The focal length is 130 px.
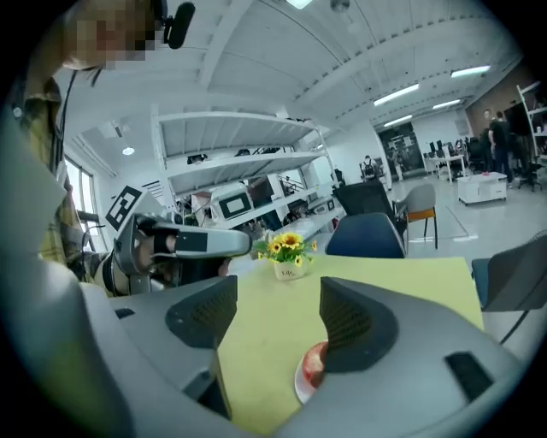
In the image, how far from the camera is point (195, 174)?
0.801 m

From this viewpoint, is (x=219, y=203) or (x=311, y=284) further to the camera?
(x=219, y=203)

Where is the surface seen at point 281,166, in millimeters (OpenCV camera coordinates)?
(61, -638, 1647)

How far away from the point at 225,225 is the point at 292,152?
99.4 centimetres

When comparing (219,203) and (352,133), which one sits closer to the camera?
(219,203)

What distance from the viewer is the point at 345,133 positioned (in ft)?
14.296

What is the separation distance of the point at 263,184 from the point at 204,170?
1.235 m

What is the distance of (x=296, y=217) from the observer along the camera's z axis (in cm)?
227.7

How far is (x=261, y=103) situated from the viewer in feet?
5.870

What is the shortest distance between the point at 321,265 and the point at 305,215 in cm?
163.6

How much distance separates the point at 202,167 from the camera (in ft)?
2.456

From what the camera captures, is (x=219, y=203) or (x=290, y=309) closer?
(x=290, y=309)

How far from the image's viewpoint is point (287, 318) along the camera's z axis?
0.966 feet

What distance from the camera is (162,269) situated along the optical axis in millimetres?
126

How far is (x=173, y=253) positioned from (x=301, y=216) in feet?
7.206

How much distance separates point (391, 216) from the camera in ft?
2.694

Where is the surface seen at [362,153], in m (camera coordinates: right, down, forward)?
(3.332, -2.367, 4.191)

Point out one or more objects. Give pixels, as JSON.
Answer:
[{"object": "apple", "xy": [314, 362]}]
